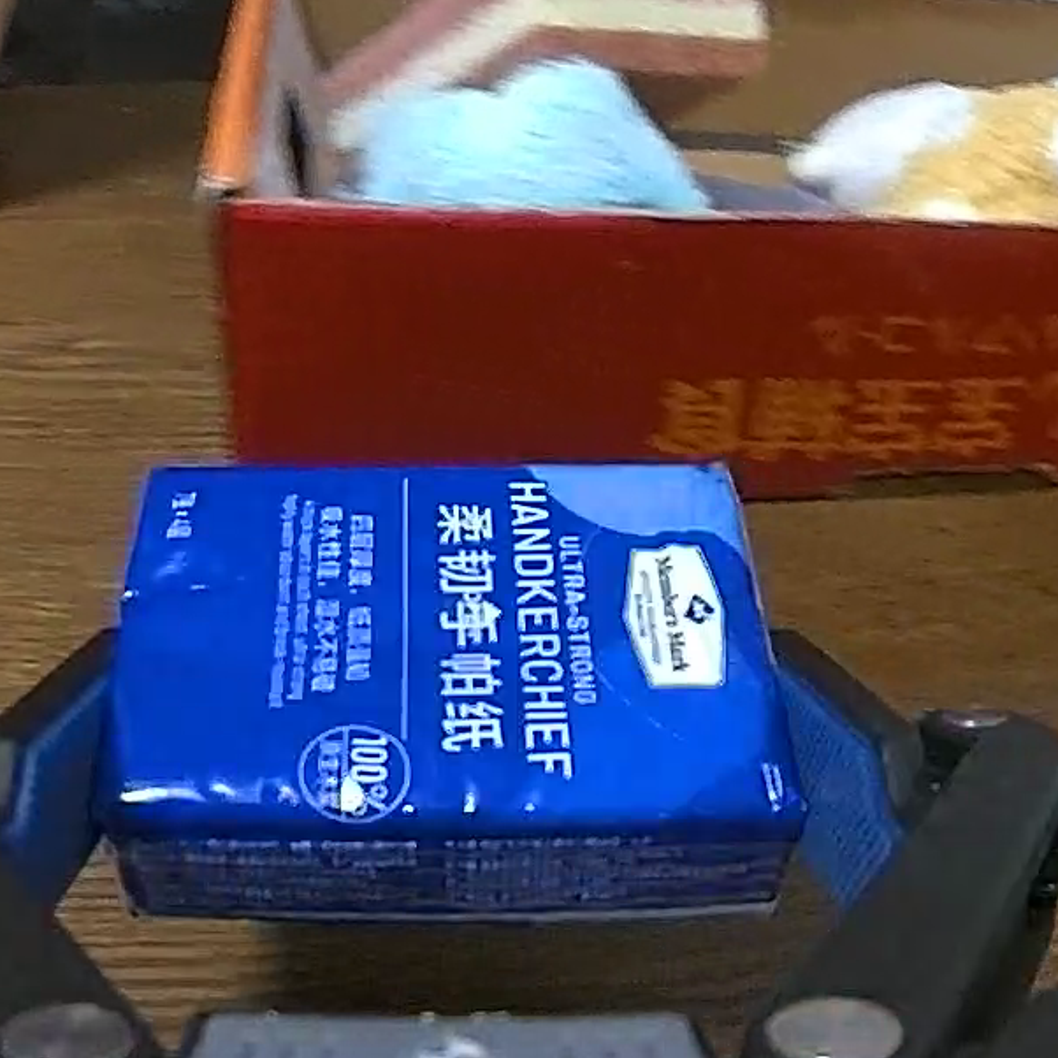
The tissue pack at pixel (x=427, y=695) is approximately 0.07 meters in width.
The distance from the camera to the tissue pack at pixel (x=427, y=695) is 0.13 meters.
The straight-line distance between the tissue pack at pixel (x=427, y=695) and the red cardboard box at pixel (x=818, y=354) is 0.16 meters.
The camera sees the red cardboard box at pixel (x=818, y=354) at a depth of 0.26 meters.
